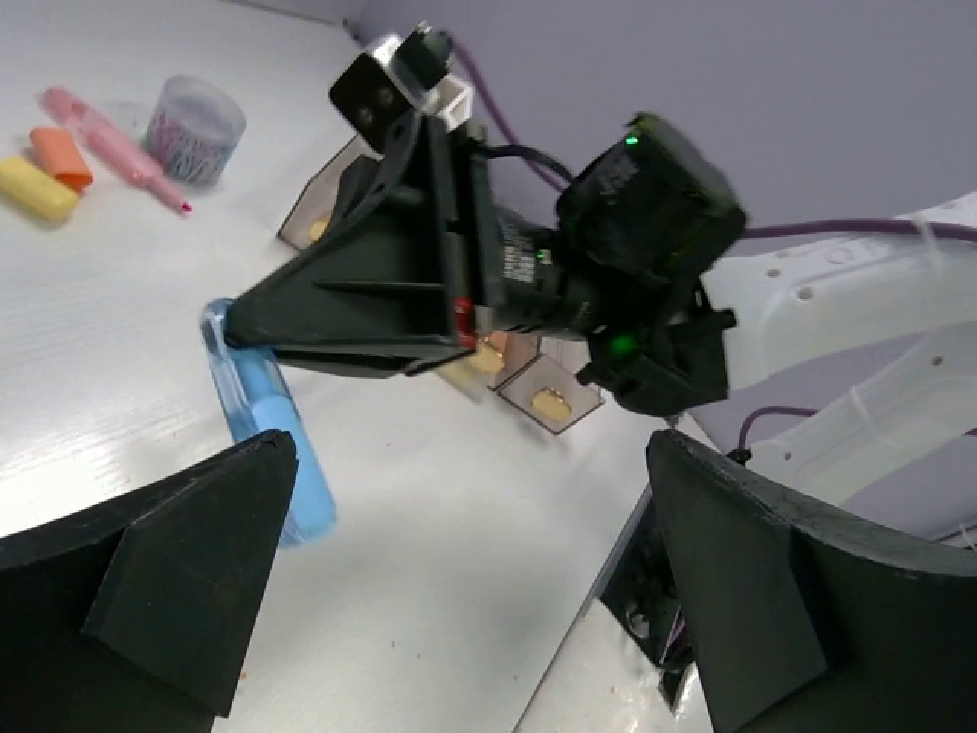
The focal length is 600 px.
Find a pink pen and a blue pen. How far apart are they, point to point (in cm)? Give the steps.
Pink pen: pixel (83, 121), depth ≈ 40.9 cm
Blue pen: pixel (252, 390), depth ≈ 18.9 cm
Gap across the image ≈ 27.5 cm
Depth gap = 40.9 - 18.9 = 22.0 cm
Straight-line distance = √(gap across the image² + depth gap²) = √(27.5² + 22.0²) = 35.2 cm
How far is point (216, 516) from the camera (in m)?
0.109
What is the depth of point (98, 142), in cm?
40.8
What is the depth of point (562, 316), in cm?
29.9
